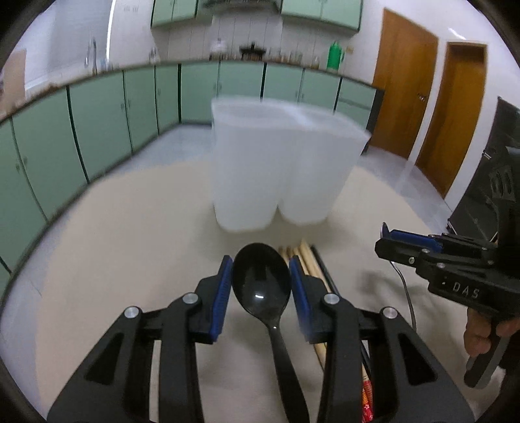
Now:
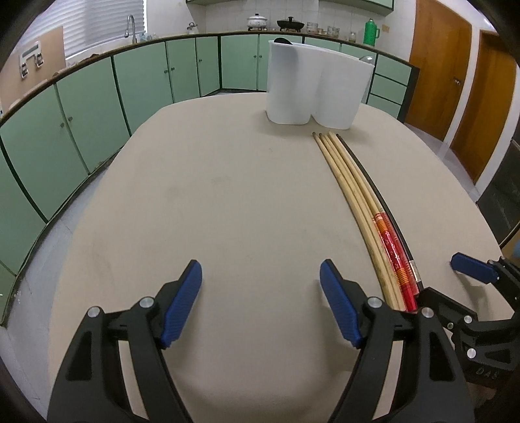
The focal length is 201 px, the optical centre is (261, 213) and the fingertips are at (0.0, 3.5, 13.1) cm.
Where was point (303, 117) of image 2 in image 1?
[265, 217]
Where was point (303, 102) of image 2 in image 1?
[265, 198]
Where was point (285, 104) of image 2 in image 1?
[240, 203]
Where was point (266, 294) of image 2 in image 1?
out of view
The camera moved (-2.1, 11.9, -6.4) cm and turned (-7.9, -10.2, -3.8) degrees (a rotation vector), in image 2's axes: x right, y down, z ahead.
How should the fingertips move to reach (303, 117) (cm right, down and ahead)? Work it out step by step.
Match in image 1: (265, 217)
Lens distortion: too large to triangulate
Depth by eye ≈ 27.2 cm
Right of the camera ≈ 6.3 cm
Down from the camera ≈ -14.3 cm
From the fingertips = (right, down, depth) - fingertips = (6.3, -14.3, 27.2) - (0.0, 3.5, 13.1) = (6.3, -17.8, 14.1) cm
Would the fingertips close on that exact spot? no
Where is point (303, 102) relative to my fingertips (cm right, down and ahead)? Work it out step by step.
Match in image 1: (265, 198)
Lens distortion: too large to triangulate
Depth by eye ≈ 24.9 cm
Right of the camera ≈ 5.9 cm
Down from the camera ≈ -15.7 cm
From the fingertips = (right, down, depth) - fingertips = (5.9, -15.7, 24.9) - (0.0, 3.5, 13.1) = (5.9, -19.2, 11.8) cm
Would the fingertips close on that exact spot? no
